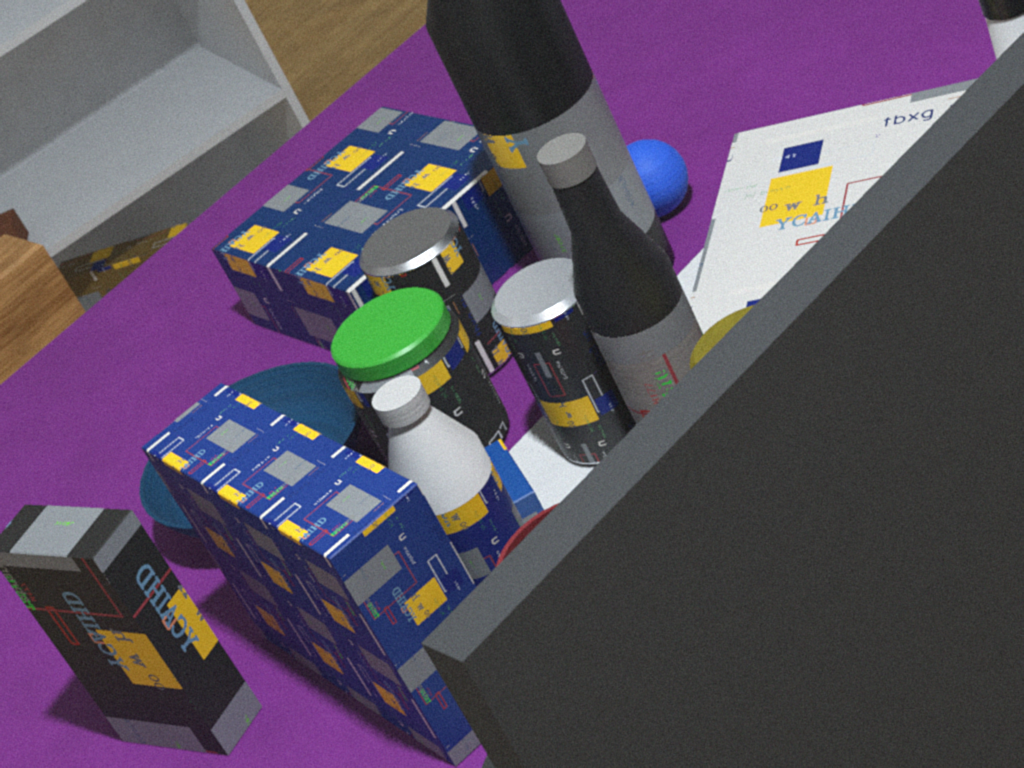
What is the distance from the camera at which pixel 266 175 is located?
77.58 inches

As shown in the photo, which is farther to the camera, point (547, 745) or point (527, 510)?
point (527, 510)

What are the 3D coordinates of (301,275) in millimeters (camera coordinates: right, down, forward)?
(-151, -78, 1640)

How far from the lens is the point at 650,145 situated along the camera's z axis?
1628mm

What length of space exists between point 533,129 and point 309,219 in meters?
0.267

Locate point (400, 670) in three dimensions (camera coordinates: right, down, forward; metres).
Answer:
(-0.061, 0.156, 1.242)

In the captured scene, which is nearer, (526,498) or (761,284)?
(526,498)

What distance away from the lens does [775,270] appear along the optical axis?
5.053 ft

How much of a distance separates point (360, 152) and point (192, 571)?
0.385 m

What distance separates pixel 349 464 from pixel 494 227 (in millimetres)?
444

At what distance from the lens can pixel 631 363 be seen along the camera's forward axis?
1.350 m

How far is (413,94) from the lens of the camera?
1978 millimetres

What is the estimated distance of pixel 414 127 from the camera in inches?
68.95

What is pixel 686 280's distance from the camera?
157.5 centimetres

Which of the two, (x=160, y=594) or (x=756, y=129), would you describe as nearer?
(x=160, y=594)

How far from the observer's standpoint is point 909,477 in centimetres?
79.9

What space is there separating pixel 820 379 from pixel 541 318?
631 millimetres
